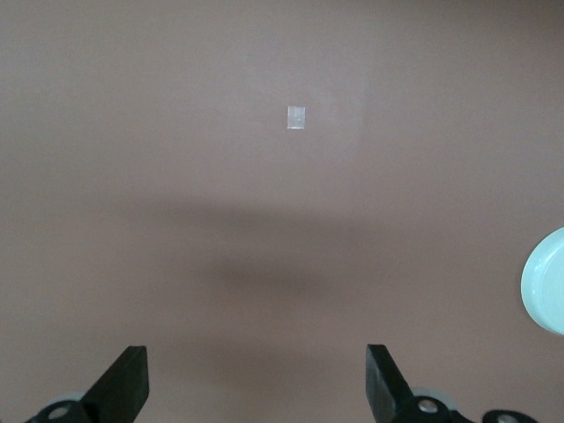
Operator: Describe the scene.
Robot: A plain brownish surface fills most of the view, with soft shadows across it and a small pale square near the top. Part of a round, light turquoise dish shows at the right edge. Two black gripper fingers reach in from the bottom.
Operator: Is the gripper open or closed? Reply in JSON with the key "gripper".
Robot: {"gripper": "open"}
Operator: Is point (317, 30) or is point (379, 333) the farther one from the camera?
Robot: Point (379, 333)
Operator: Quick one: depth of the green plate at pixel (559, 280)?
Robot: 53.1cm
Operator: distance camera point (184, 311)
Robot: 56.4cm
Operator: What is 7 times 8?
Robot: It's 56.
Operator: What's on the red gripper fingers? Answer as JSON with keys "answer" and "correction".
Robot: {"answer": "round metallic fasteners", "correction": "The gripper fingers are black, not red."}
